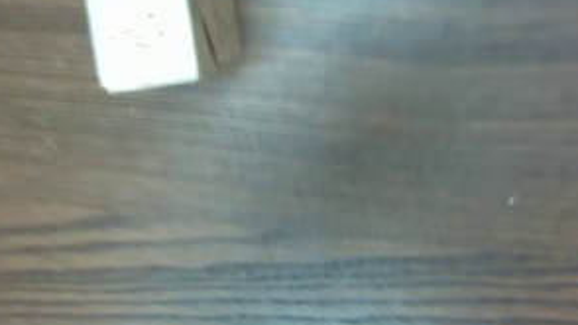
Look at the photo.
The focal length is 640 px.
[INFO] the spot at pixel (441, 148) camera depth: 27 centimetres
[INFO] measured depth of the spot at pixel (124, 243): 29 centimetres
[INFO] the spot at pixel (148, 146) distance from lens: 28 centimetres
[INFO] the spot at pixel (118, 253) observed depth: 29 centimetres
